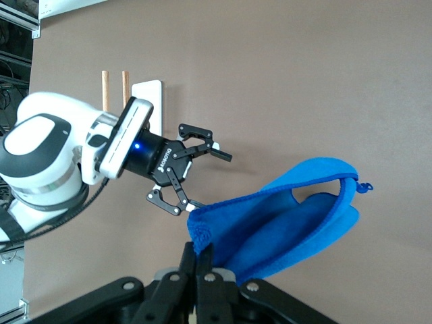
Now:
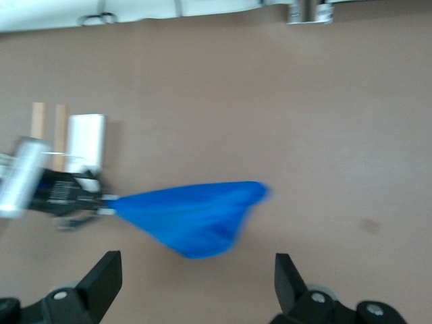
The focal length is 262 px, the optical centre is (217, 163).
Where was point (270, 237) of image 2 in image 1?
hidden
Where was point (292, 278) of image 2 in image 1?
on the gripper
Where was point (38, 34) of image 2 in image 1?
[94, 6]
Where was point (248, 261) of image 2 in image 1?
hidden
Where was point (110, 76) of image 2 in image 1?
[167, 38]
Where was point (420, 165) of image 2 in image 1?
out of view
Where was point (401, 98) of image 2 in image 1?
out of view
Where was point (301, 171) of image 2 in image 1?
[385, 119]
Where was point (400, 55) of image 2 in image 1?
out of view
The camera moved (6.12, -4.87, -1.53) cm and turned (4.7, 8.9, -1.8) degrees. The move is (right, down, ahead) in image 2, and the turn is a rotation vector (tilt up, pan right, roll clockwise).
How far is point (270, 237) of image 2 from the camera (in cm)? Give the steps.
Same point in image 1: hidden, so can't triangulate
Estimated depth ≈ 55.8 cm
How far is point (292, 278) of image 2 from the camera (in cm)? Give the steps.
Same point in image 1: it moves with the camera, so can't triangulate
Estimated depth ≈ 11.8 cm
